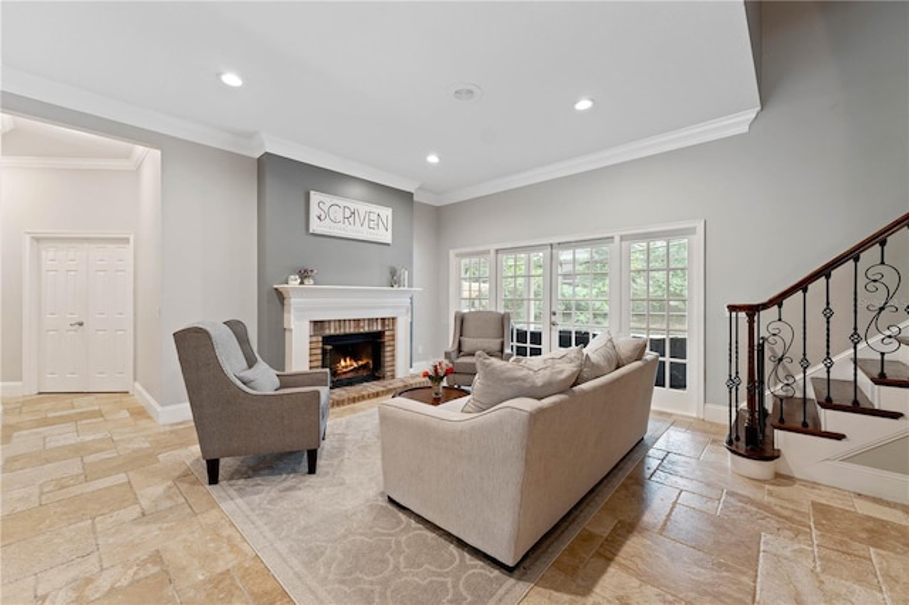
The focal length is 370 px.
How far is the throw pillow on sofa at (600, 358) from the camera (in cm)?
234.0
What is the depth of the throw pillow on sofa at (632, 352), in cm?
271.9
